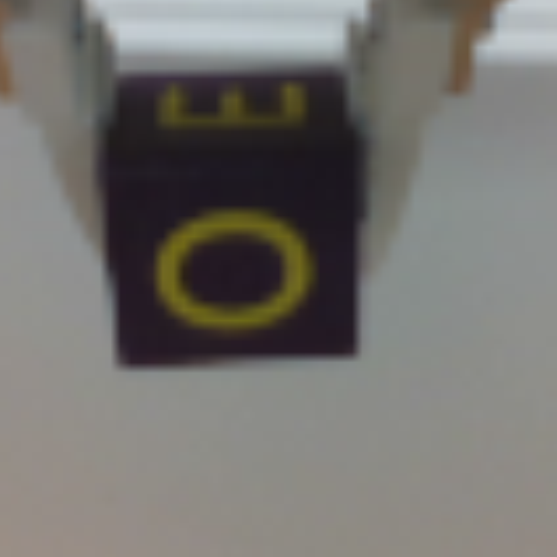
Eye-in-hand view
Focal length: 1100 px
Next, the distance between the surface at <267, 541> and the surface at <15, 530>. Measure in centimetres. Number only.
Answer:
7.4
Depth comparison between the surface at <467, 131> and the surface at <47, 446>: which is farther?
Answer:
surface at <47, 446>
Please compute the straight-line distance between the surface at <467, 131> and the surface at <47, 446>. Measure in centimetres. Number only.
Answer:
14.6
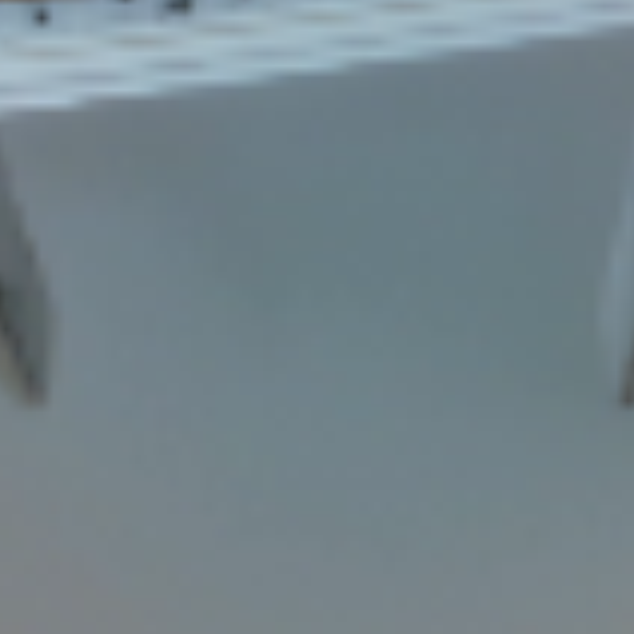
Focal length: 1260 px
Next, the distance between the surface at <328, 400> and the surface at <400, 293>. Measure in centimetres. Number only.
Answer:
3.7
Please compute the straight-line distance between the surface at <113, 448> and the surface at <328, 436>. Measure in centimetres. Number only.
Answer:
5.8
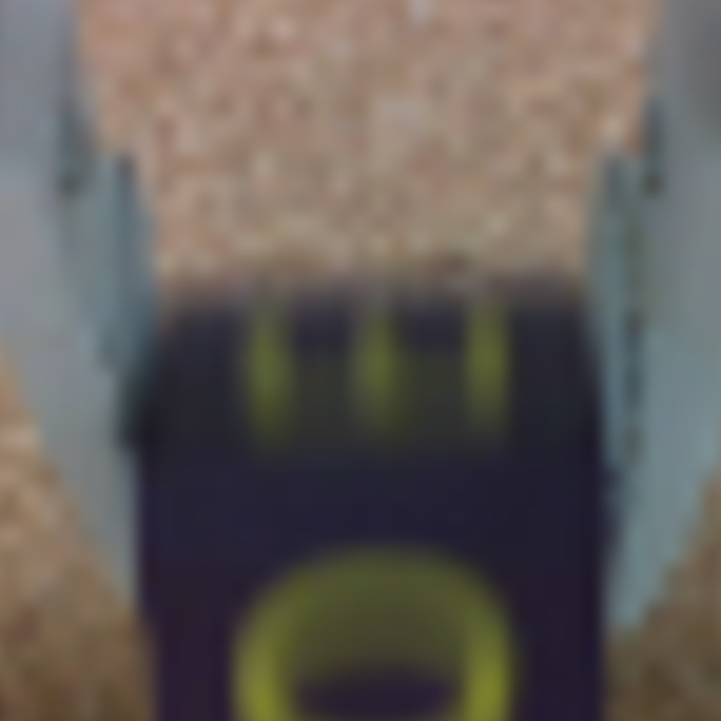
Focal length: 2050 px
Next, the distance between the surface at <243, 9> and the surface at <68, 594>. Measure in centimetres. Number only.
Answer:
10.5
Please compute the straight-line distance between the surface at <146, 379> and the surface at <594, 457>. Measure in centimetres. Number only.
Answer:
3.6
